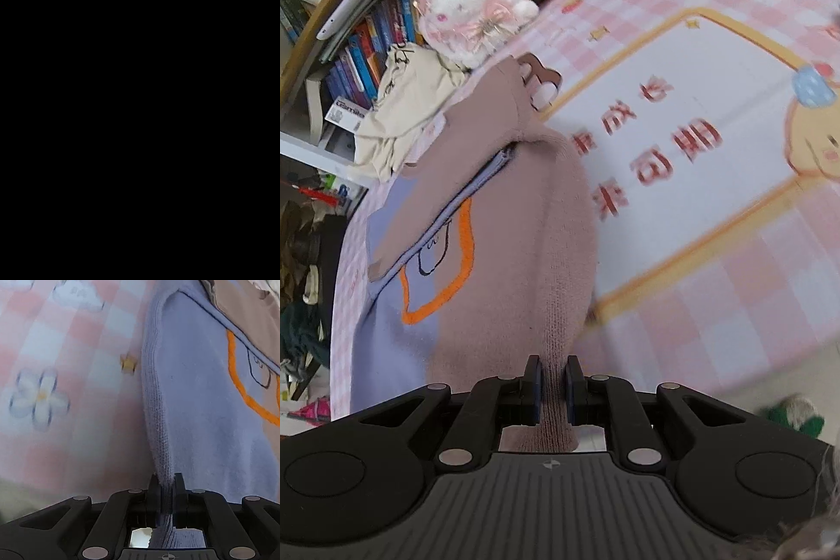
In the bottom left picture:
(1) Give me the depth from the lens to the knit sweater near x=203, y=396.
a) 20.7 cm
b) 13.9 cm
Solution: a
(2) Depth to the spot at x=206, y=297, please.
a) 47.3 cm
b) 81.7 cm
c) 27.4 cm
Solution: c
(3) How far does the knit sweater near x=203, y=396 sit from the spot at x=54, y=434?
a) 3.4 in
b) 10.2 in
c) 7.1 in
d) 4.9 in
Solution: d
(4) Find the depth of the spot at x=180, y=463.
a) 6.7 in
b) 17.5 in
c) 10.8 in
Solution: a
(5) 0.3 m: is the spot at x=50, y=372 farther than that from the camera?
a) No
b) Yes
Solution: a
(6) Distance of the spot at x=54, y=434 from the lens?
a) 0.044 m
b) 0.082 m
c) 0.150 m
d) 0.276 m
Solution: c
